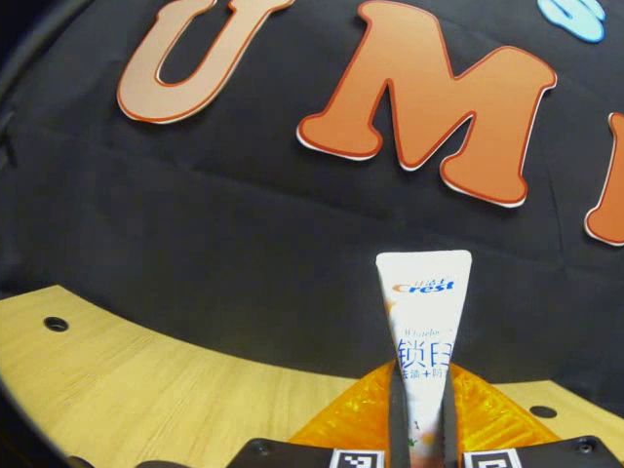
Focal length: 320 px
Need the closer of the white toothpaste seen at (423, 333) and pixel (551, 22) to the camera. Answer: The white toothpaste seen at (423, 333) is in front.
Estimate the camera's range to pixel (237, 70). Answer: Its depth is about 43.3 centimetres.
I'm trying to figure out if pixel (395, 412) or pixel (254, 431) is closer to the camera. Which? Answer: It looks like pixel (395, 412) is nearer.
